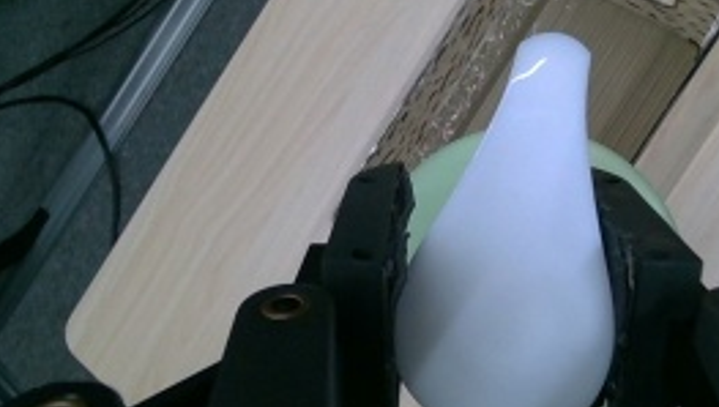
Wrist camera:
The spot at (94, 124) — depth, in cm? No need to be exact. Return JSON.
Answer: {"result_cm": 141}
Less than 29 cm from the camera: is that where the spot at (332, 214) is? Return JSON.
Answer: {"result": false}
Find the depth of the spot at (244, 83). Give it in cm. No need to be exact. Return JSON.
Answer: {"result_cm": 55}
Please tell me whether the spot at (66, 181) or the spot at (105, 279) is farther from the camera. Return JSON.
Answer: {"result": "spot at (66, 181)"}
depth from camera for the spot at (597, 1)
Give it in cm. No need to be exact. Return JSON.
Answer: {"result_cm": 44}
